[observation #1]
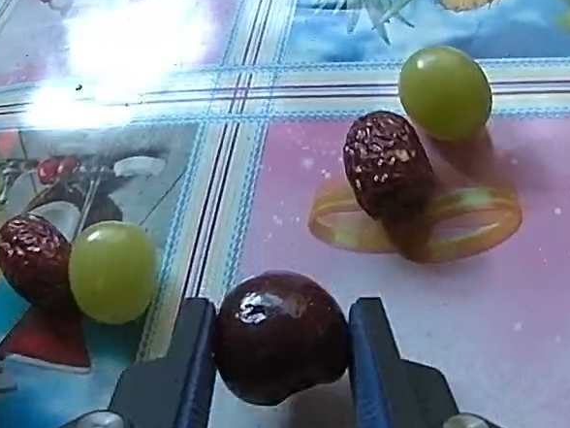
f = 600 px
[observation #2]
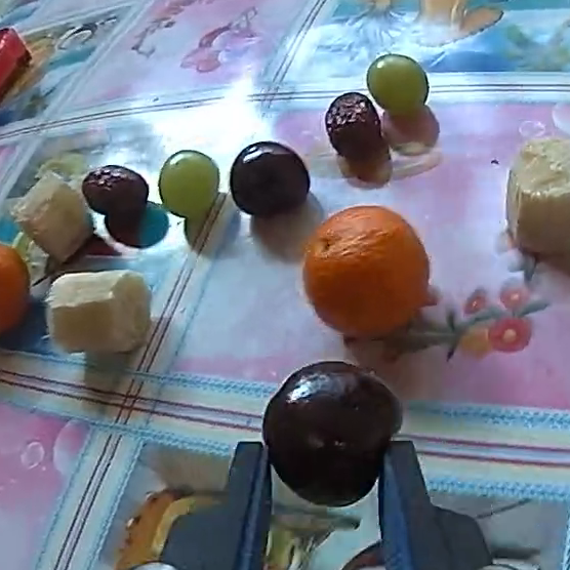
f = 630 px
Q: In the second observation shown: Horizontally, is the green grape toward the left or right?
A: Left
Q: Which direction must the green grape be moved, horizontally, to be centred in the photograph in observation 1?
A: Left
